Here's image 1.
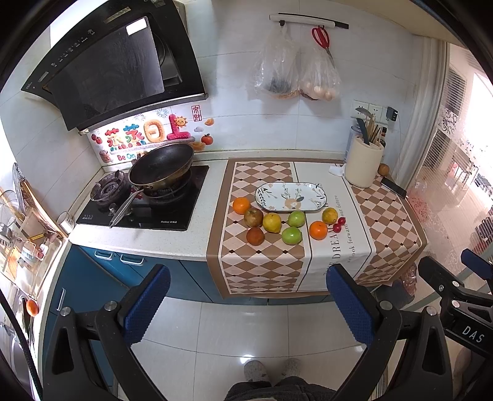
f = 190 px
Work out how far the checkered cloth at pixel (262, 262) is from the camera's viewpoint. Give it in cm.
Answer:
58.0 centimeters
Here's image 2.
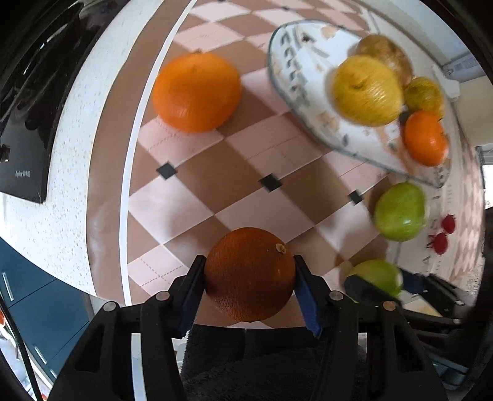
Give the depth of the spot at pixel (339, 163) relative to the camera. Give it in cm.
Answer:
15.3 centimeters
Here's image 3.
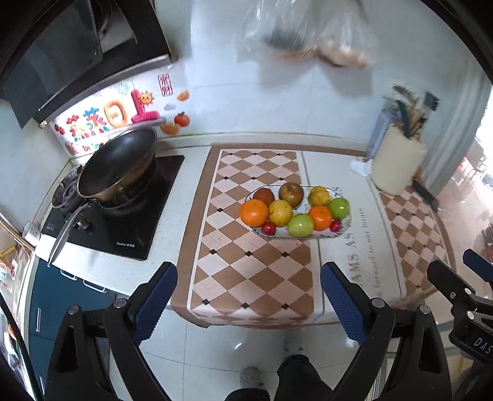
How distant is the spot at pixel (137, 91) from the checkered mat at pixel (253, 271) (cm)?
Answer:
69.3 centimeters
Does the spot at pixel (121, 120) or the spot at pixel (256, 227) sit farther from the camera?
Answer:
the spot at pixel (121, 120)
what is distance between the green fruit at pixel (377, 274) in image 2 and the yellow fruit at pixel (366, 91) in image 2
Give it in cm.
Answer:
14.1 centimeters
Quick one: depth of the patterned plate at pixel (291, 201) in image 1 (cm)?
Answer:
71.7 centimeters
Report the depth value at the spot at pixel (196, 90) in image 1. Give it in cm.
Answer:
63.0 centimeters
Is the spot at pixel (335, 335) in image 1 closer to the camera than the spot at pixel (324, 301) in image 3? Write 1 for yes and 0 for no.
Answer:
0
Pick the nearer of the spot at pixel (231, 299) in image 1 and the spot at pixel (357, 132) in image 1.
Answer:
the spot at pixel (357, 132) in image 1
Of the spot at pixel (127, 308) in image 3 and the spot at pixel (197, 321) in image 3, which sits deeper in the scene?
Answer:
the spot at pixel (197, 321) in image 3
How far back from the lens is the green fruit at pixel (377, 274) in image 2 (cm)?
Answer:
12.3 centimeters
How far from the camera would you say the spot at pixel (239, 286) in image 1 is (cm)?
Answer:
71.3 centimeters
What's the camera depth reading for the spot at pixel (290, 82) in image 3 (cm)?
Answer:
48.1 centimeters
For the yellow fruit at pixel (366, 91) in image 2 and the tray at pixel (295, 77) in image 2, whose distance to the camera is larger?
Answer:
the tray
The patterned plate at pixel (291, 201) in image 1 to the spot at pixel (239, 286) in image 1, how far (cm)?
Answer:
39.8 centimeters
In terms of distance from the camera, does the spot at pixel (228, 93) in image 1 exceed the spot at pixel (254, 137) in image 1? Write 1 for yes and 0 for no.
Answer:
0
